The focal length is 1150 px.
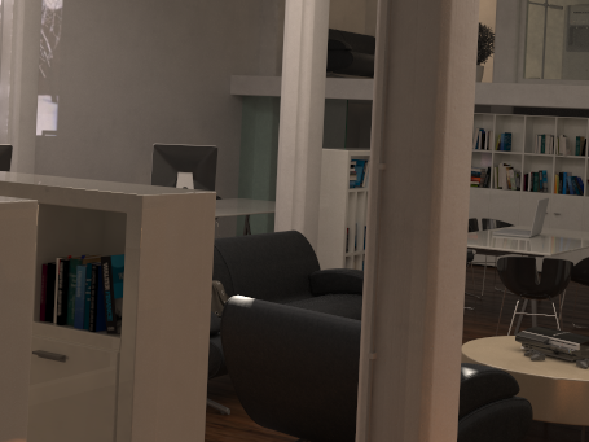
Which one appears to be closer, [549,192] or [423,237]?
[423,237]

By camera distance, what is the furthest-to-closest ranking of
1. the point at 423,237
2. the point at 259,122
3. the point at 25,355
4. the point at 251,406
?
the point at 259,122 > the point at 251,406 > the point at 423,237 > the point at 25,355

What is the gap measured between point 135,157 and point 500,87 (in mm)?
5984

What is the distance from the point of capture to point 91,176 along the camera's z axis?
17.9 meters

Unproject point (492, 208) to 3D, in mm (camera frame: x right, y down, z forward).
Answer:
(3208, -212, 18552)

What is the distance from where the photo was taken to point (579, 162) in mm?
18078

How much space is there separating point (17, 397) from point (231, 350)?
2851 millimetres

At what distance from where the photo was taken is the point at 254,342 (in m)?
7.13

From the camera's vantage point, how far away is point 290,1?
44.0 feet

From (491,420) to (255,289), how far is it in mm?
4015

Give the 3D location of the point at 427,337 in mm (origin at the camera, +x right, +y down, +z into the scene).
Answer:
(655, 569, 5676)

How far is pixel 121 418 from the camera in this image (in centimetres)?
517

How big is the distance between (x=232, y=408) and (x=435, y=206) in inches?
155

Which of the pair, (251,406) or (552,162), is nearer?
(251,406)

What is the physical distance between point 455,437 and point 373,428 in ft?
1.50

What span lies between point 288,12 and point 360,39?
33.2ft

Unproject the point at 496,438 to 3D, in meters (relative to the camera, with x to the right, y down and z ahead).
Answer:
(1.24, 1.33, 7.14)

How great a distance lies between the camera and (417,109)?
18.5ft

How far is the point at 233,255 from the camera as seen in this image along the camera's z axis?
10645 millimetres

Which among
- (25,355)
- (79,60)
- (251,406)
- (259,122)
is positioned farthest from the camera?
(259,122)

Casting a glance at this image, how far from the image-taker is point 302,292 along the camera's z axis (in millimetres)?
11385

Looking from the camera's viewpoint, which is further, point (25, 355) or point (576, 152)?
point (576, 152)

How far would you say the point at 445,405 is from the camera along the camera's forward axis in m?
5.86
